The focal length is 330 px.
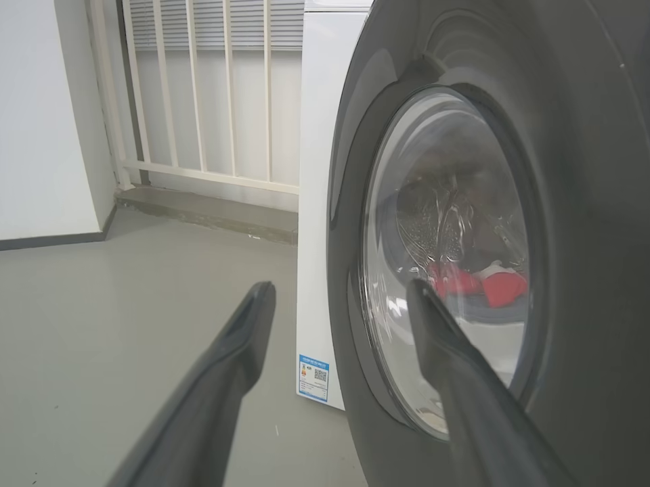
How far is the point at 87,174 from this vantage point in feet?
4.393

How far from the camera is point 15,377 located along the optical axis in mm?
768

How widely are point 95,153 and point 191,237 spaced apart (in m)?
0.520

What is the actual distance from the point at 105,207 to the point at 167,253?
417 millimetres

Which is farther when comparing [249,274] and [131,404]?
[249,274]

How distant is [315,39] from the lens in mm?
465

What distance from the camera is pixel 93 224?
1388 millimetres

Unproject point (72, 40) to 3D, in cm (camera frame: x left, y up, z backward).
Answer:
(94.7, 76.1, -125.7)

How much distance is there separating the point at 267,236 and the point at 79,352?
0.796 m

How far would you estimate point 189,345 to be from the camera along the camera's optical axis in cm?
88.7

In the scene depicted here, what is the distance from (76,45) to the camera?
4.279 ft

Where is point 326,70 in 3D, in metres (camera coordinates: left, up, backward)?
(-0.003, 0.244, -0.472)

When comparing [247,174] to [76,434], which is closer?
[76,434]

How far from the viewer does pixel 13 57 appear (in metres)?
1.145

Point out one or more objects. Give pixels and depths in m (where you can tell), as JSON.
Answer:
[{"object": "small blue label", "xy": [313, 379], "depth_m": 0.696}, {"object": "white railing", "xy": [196, 88], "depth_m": 1.417}, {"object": "door glass", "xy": [483, 285]}]

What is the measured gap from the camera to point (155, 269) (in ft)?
4.097

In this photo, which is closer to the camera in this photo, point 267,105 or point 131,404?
point 131,404

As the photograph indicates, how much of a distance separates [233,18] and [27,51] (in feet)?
2.367
